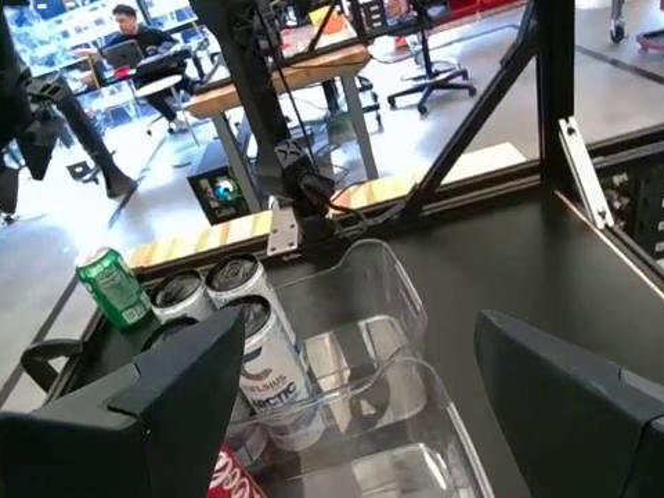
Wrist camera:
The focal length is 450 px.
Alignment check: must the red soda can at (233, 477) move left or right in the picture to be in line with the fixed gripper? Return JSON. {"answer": "right"}
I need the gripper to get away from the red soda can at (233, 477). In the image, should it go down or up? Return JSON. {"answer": "up"}
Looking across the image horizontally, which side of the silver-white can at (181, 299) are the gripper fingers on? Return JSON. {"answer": "right"}
